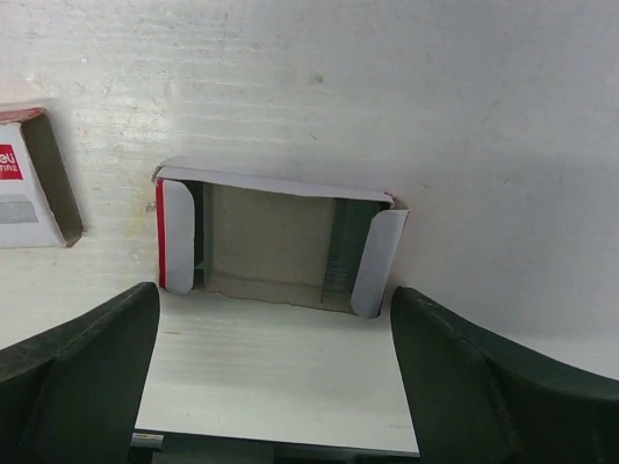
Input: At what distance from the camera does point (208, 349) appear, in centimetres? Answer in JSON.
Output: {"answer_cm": 16.5}
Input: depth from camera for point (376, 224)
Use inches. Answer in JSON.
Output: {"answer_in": 5.0}
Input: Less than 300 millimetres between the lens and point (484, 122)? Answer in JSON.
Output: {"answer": true}
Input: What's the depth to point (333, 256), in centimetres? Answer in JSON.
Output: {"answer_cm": 14.0}
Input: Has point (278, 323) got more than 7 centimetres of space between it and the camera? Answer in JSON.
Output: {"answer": true}
